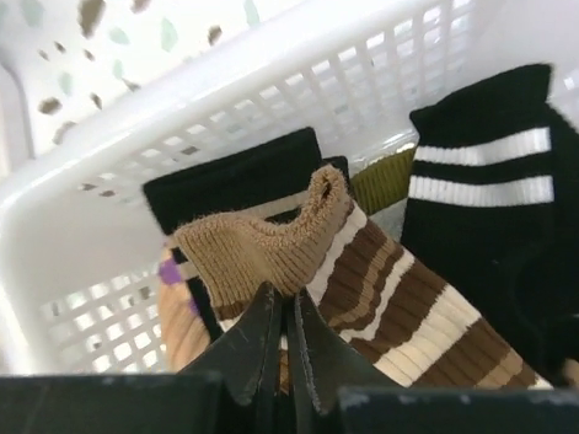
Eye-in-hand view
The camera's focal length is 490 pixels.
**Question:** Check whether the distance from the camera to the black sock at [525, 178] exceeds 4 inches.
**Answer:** yep

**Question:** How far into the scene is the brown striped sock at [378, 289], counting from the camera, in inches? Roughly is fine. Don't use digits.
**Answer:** six inches

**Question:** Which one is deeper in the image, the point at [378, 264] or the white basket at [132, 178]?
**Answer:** the white basket at [132, 178]

